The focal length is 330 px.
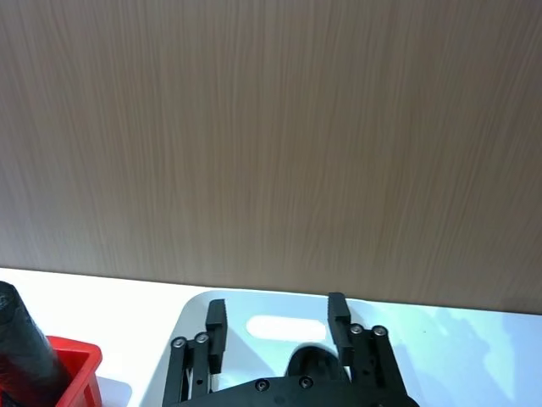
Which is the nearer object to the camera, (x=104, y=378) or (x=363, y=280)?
(x=104, y=378)

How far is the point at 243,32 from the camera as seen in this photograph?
341 mm

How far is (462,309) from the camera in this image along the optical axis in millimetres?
474

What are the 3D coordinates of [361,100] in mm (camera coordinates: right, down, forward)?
(99, -112, 360)

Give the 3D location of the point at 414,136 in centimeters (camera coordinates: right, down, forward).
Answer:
(16.2, -7.6, 37.1)

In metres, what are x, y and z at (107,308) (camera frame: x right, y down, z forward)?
(-0.218, 0.141, 0.448)

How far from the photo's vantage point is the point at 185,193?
1.409ft

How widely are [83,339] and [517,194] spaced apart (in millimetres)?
546

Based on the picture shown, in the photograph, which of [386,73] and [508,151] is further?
[508,151]

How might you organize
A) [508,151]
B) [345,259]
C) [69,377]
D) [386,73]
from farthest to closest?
[345,259]
[508,151]
[386,73]
[69,377]

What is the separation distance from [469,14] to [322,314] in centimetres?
31.9

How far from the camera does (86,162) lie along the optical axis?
0.421 metres

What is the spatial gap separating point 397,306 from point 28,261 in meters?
0.554

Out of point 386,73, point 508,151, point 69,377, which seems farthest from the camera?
point 508,151

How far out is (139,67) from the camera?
0.365m

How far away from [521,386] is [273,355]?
28.5cm

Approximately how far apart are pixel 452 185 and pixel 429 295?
17.0 cm

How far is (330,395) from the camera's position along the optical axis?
103 millimetres

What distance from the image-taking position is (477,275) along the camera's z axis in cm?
44.6

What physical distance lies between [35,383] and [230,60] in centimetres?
33.7

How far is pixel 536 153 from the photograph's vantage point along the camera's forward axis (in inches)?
14.41

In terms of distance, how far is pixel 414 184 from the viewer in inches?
15.62

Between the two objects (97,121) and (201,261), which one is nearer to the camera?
(97,121)
